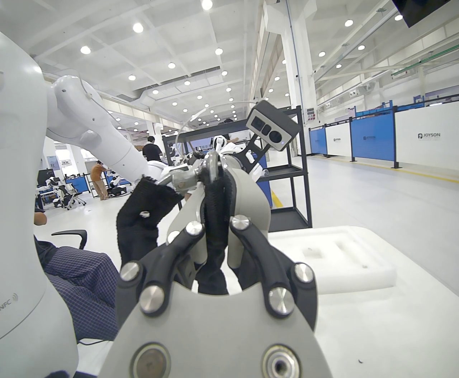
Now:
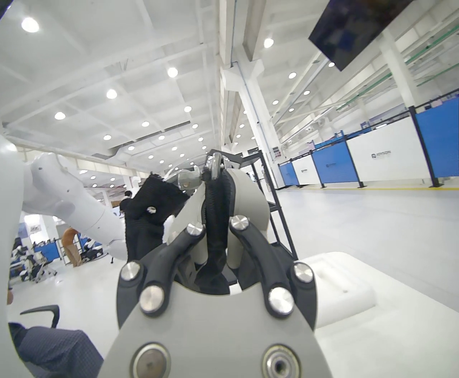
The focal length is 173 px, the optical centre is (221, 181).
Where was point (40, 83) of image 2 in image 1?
[67, 11]
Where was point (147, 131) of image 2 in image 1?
[172, 75]
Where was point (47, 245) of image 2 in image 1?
[77, 178]
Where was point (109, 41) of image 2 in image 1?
out of view
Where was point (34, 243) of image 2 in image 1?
[65, 175]
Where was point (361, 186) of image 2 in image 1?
[396, 166]
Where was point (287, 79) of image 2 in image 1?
[341, 27]
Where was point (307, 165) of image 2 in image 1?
[341, 134]
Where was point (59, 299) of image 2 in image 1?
[87, 225]
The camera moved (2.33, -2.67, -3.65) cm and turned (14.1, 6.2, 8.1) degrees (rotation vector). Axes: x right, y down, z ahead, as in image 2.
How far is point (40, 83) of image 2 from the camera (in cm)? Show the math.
Same point in image 1: (67, 11)
Lens distortion: too large to triangulate
Depth by eye ≈ 337.5 cm
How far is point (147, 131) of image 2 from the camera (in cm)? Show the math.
Same point in image 1: (172, 75)
Lens distortion: small
With the camera's turn undone = (172, 75) rotated by (-14.1, -6.2, -8.1) degrees = (147, 132)
Shift in y = 132 − 131 = 1 px, too small to triangulate
Depth by eye ≈ 634.4 cm
